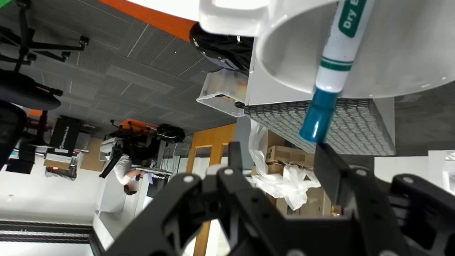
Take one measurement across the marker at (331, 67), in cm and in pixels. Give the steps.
Real span ≈ 1.6 cm
Endpoints: (320, 63), (348, 73)
Apparent span = √((348 - 320)² + (73 - 63)²) = 30 px
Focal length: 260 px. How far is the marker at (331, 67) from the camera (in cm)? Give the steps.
Distance from the camera = focal length × real span / apparent span = 260 × 1.6 / 30 = 13.9 cm
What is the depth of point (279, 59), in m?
0.14
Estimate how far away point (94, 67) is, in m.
2.46
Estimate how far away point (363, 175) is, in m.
0.12
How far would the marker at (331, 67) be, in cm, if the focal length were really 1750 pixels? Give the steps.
Distance from the camera = focal length × real span / apparent span = 1750 × 1.6 / 30 = 93.3 cm
